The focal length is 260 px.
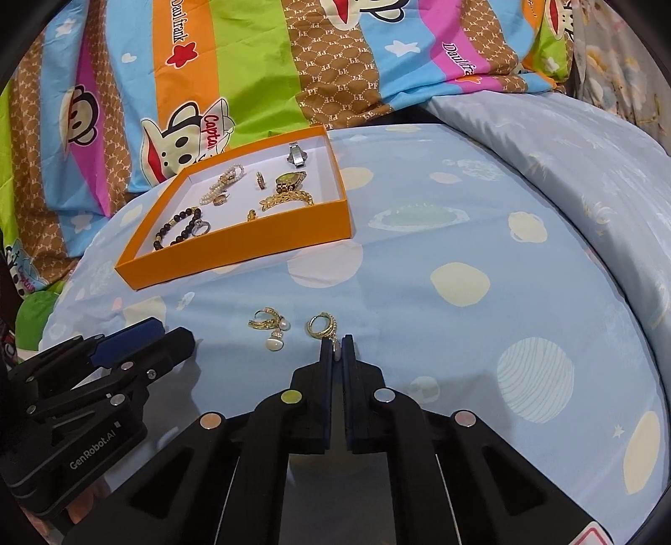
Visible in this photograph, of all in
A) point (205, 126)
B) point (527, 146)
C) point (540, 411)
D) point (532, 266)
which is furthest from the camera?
point (205, 126)

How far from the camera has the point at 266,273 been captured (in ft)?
0.557

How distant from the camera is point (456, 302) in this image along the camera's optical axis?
0.427 ft

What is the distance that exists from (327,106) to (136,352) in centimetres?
43.6

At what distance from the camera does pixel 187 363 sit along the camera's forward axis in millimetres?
133

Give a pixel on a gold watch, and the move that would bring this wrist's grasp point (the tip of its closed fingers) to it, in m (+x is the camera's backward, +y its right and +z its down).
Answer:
(290,179), offset (-0.099, -0.045, -0.133)

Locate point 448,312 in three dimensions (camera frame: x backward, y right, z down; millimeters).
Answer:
(-127, 58, 16)

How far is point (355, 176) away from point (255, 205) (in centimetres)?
10.1

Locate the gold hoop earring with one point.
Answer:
[321,326]

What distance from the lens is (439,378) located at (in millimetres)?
106

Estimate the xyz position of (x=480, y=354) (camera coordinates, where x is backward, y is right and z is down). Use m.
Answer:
(-0.109, 0.070, 0.035)

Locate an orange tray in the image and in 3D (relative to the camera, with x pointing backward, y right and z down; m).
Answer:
(252, 247), at (-0.174, -0.059, -0.024)

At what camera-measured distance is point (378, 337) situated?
12.7 centimetres

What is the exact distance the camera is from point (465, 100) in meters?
0.294

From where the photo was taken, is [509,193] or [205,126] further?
[205,126]

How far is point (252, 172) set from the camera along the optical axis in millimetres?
292

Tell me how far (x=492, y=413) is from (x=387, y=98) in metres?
0.440

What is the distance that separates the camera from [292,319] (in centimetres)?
14.3

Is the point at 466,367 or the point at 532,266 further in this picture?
the point at 532,266

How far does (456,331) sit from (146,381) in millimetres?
154
